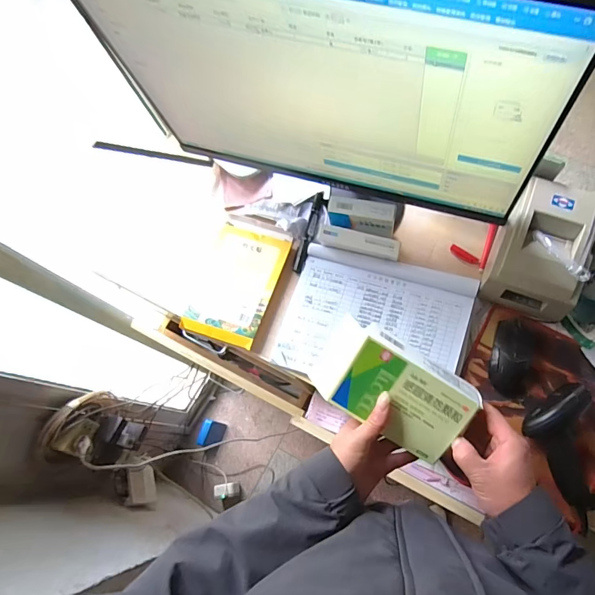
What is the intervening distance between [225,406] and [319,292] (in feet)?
3.119

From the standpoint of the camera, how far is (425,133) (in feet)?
1.546

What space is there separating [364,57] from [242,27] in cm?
13.1

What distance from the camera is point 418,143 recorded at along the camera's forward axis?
0.492 metres

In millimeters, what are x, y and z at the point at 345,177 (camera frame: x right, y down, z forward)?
(79, -176, 616)

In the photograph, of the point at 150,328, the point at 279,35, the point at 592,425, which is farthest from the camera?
the point at 150,328

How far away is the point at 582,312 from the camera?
624mm

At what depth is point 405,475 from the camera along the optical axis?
0.625 m

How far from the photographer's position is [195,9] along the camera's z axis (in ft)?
1.506

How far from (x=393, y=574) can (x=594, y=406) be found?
1.498 ft

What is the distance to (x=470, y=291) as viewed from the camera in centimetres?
58.4

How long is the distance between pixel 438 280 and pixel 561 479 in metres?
0.343

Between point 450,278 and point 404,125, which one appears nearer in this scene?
point 404,125

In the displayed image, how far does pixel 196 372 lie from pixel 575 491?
1084 millimetres

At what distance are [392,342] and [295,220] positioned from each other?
13.75 inches

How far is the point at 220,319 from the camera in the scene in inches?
26.37

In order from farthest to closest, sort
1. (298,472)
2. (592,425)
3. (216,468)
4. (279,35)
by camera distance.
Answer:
(216,468) > (592,425) > (279,35) > (298,472)

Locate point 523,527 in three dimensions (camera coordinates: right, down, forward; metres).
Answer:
(0.215, 0.218, 0.323)

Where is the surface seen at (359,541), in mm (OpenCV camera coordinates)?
(55, 215, 319)

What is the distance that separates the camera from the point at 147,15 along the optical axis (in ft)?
1.608

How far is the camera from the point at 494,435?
377 millimetres

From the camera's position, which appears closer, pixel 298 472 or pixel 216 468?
pixel 298 472

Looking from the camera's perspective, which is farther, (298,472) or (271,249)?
(271,249)
